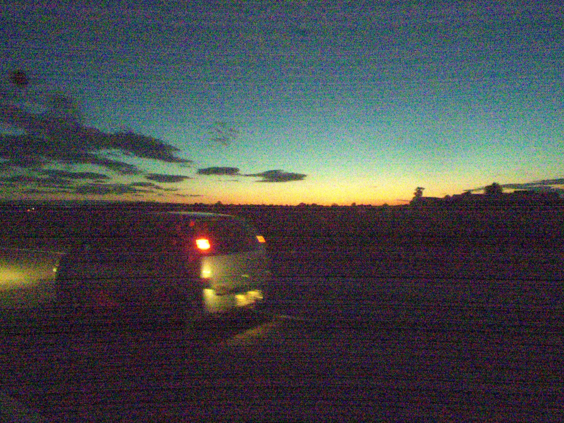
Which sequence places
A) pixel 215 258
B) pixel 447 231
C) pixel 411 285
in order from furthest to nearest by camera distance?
pixel 447 231 > pixel 411 285 > pixel 215 258

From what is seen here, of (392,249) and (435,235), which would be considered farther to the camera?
(435,235)

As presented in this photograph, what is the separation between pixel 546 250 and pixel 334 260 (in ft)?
24.0

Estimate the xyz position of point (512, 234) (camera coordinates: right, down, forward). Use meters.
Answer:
(10.02, 0.98, 15.06)

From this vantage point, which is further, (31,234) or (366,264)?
(31,234)

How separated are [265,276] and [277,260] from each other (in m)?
0.26

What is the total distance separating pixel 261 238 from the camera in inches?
158

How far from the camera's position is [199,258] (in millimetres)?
4300

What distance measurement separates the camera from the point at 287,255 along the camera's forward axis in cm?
412

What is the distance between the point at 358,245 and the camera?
1334 cm

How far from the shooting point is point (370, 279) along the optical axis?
9073mm

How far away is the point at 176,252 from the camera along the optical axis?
4.78 m

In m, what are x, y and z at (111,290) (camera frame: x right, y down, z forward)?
(-2.50, 1.12, 5.05)

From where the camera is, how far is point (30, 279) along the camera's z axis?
884 cm

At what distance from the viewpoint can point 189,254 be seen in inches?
186

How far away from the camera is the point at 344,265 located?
11632 mm

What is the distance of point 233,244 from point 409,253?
10.0 meters

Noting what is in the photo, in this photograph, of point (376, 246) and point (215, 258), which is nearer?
point (215, 258)

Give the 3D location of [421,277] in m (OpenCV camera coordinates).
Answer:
(3.71, 1.70, 9.24)

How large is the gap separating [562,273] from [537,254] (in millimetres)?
1986

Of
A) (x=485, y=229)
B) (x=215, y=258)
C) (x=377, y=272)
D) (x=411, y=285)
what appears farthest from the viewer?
(x=485, y=229)

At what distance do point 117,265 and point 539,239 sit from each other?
44.9 feet

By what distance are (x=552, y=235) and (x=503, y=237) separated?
242 centimetres
